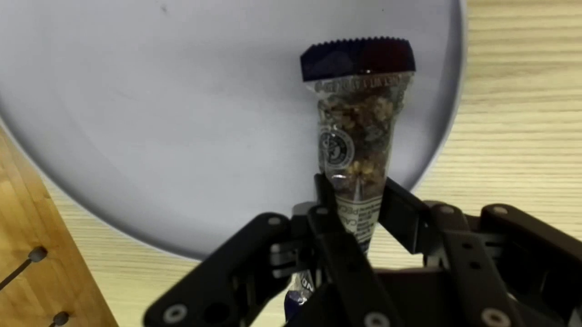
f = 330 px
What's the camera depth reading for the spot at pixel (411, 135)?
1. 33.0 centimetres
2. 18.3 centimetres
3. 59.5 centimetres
2.
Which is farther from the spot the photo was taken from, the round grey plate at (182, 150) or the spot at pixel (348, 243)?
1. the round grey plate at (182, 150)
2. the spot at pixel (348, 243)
1.
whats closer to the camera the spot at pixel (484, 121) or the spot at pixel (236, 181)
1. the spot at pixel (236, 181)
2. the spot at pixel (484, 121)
2.
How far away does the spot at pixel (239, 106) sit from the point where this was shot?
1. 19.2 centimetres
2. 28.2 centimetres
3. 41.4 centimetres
1.
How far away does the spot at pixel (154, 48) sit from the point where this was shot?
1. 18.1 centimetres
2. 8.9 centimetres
1.
